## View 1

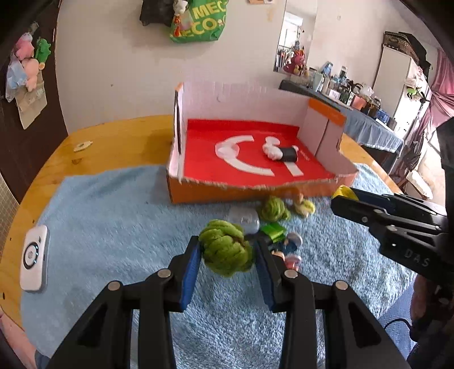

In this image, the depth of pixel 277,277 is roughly 0.077 metres.
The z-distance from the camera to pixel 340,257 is 0.176 metres.
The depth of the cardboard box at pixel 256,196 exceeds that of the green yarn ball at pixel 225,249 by 0.097 metres.
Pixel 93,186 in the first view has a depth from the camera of 0.210 metres.
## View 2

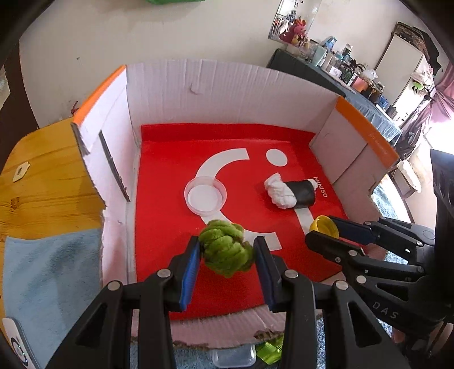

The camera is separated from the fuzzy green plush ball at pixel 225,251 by 0.103 metres.
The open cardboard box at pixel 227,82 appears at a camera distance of 0.164 metres.
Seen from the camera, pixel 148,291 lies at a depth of 0.063 metres.
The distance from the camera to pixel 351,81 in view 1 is 1.087 metres.
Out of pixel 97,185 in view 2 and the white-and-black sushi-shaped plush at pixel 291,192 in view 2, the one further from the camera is the white-and-black sushi-shaped plush at pixel 291,192 in view 2.
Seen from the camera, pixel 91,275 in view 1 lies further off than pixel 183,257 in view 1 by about 0.036 metres.
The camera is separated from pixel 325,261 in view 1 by 0.174 metres.
